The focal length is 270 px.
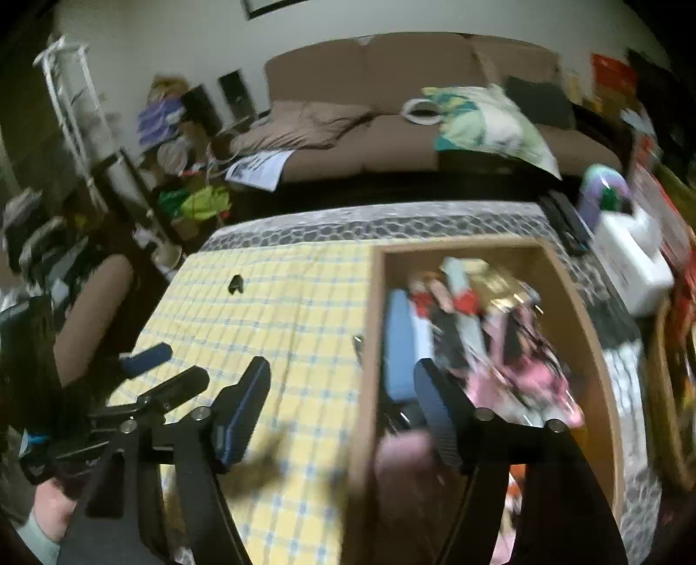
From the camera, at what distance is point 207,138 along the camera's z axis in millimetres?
1460

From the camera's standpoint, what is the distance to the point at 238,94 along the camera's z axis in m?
1.289

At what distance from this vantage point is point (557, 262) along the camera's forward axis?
242 mm

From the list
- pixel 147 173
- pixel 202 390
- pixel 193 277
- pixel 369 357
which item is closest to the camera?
pixel 202 390

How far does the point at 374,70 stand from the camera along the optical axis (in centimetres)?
106.7

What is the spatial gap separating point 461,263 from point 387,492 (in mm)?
251

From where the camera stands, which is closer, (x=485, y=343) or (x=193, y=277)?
(x=485, y=343)

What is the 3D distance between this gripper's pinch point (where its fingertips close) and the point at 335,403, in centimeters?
19.1

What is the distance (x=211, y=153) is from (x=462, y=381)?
1.290 m

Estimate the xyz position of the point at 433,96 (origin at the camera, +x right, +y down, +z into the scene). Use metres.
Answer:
(0.452, -0.955, 1.025)

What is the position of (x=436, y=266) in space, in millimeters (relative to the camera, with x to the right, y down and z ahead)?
(122, -28, 329)

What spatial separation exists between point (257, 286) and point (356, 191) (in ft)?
2.300

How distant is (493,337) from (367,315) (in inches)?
5.07

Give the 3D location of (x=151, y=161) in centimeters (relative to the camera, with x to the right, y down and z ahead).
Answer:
(-128.0, -85.8, 131.2)

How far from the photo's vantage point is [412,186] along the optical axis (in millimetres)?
940

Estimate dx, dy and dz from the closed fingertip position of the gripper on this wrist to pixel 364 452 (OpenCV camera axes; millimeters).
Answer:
(15, 85, 43)

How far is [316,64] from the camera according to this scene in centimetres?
109.5

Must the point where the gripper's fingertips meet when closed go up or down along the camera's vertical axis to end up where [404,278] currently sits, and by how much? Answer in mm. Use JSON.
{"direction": "up", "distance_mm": 50}

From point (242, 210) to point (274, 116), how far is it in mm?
510

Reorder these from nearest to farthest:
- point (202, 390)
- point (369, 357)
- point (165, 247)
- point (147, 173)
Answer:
point (202, 390) → point (369, 357) → point (165, 247) → point (147, 173)

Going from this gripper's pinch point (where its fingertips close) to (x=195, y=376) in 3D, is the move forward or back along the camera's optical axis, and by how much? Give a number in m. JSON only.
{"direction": "forward", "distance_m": 0.030}

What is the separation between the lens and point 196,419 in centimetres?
7.3

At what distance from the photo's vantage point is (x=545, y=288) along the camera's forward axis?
0.862ft

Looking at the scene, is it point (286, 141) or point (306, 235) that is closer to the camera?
point (306, 235)

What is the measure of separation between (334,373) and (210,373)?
0.618 ft

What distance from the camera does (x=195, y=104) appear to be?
123.3 centimetres
